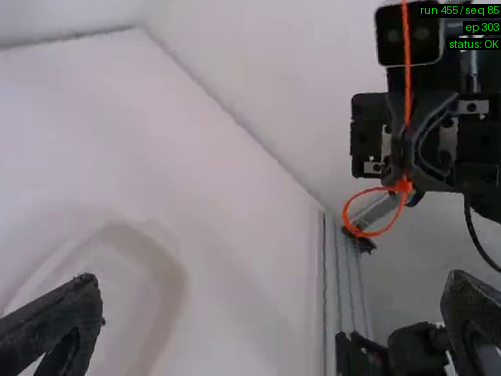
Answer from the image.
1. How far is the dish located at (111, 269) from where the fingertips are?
Around 37.0 cm
